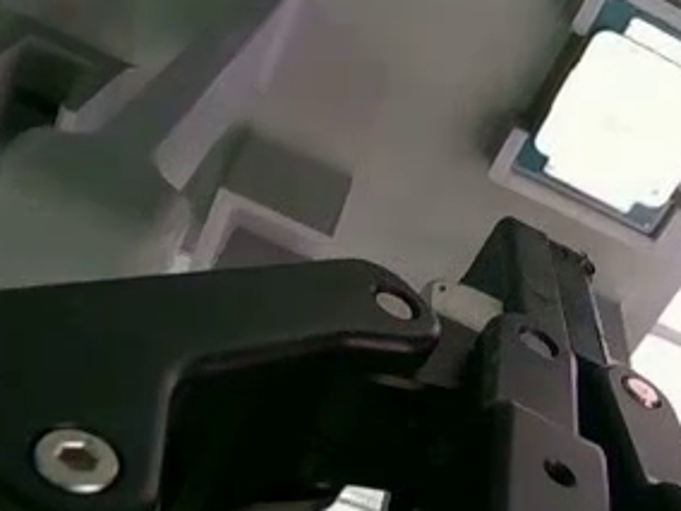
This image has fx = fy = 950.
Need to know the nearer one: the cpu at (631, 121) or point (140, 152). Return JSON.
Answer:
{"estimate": "point (140, 152)"}
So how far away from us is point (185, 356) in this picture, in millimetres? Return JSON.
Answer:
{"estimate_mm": 91}
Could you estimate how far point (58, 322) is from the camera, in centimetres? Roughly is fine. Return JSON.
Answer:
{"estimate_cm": 9}
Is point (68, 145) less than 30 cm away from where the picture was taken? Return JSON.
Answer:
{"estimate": true}
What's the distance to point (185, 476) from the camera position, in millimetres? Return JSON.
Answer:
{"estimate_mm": 99}
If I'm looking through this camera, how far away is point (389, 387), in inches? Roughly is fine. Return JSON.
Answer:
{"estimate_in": 4}
